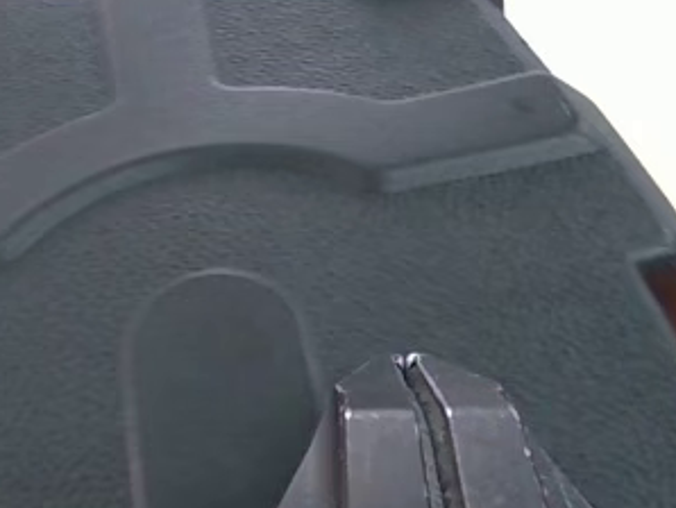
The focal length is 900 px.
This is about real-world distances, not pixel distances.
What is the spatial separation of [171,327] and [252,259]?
0.049ft

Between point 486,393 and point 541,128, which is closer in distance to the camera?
point 486,393

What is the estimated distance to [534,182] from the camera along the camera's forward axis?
12.9cm

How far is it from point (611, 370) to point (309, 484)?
50mm

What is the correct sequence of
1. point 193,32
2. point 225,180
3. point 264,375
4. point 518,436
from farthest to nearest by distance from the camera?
point 193,32 → point 225,180 → point 264,375 → point 518,436

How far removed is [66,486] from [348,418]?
0.04 m

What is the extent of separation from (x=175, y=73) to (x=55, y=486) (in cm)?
7.3

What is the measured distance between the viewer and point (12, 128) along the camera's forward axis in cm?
14.2

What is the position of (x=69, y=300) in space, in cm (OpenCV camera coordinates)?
(-3.4, 0.6, 11.5)

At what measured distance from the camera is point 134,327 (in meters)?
0.11

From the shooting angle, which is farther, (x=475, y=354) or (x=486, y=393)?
(x=475, y=354)

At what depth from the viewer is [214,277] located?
0.386ft

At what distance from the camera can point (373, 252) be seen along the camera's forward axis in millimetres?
120

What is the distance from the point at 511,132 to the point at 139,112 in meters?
0.06

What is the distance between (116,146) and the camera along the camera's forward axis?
13.4cm

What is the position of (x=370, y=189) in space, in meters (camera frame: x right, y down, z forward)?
(0.005, -0.009, 0.127)

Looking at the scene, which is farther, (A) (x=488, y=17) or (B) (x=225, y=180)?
(A) (x=488, y=17)

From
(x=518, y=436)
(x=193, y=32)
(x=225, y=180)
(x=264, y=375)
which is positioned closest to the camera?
(x=518, y=436)

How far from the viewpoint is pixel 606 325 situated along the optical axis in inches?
4.41

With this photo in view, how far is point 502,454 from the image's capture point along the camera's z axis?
0.07 meters

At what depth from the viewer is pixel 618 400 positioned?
10.4 cm

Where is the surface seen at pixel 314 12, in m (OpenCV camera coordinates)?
(-0.004, -0.041, 0.158)
